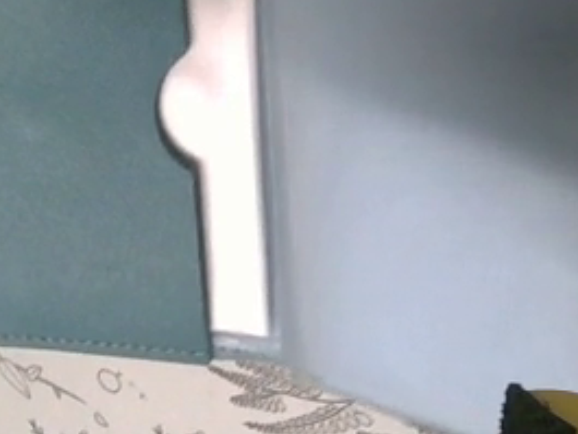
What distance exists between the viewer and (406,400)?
154mm

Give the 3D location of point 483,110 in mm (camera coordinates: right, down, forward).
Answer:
(28, -16, 126)

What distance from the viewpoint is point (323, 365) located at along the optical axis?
0.160 m

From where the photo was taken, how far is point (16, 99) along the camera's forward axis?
6.27 inches

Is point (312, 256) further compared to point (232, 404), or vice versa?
point (232, 404)

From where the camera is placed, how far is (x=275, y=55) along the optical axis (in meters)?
0.140

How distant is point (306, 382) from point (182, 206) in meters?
0.043

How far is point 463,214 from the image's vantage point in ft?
0.436

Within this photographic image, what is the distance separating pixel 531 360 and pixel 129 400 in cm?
9.8

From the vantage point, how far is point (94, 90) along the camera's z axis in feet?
0.504

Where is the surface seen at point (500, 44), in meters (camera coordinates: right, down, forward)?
(0.030, -0.025, 0.122)

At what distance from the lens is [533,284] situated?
0.433ft

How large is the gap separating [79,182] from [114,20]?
34 mm

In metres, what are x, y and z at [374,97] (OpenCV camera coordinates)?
(0.013, -0.019, 0.134)

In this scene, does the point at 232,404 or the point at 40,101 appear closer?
the point at 40,101

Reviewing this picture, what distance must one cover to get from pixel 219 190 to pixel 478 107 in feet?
0.167

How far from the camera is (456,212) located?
0.133m

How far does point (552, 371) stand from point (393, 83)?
50mm

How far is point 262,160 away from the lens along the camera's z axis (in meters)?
0.149

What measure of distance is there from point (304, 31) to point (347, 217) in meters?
0.031
